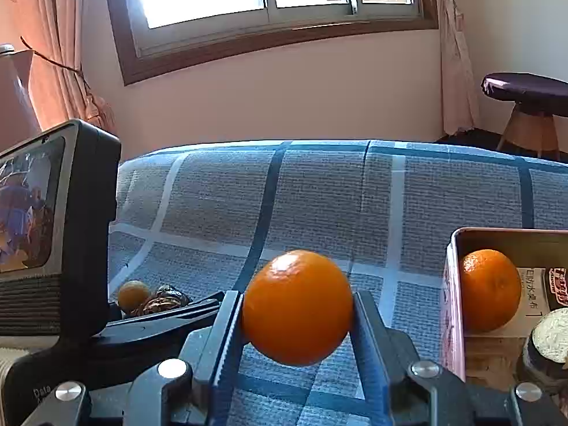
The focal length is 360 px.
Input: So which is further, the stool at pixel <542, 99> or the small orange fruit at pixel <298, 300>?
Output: The stool.
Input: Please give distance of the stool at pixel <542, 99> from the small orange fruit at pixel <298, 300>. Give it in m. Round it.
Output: Roughly 1.86 meters.
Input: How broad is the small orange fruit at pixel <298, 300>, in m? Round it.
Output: Roughly 0.04 meters.
